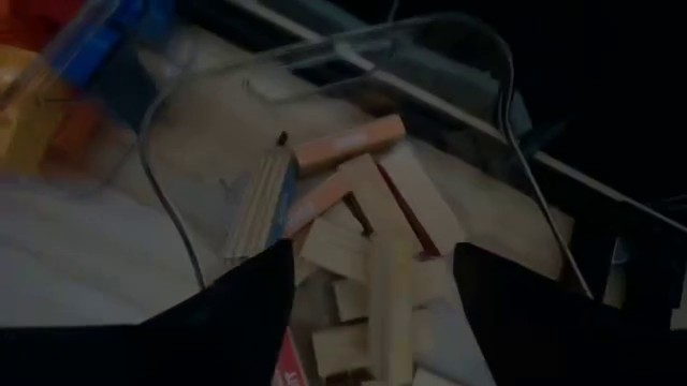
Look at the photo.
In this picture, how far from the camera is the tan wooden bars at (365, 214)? Depth: 228 millimetres.
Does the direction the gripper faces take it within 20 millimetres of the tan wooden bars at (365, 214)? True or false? false
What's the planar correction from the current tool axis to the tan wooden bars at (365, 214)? The gripper should go 2 millimetres to the right and 38 millimetres down.
